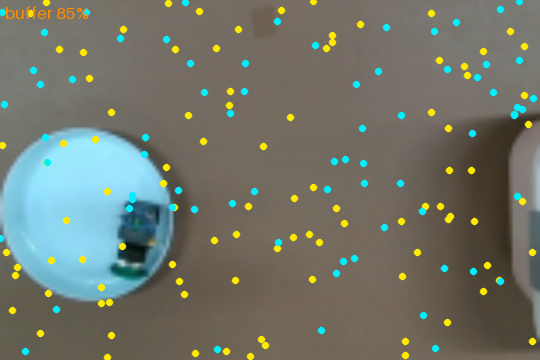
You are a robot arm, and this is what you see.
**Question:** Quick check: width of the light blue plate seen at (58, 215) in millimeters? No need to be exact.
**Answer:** 188 mm

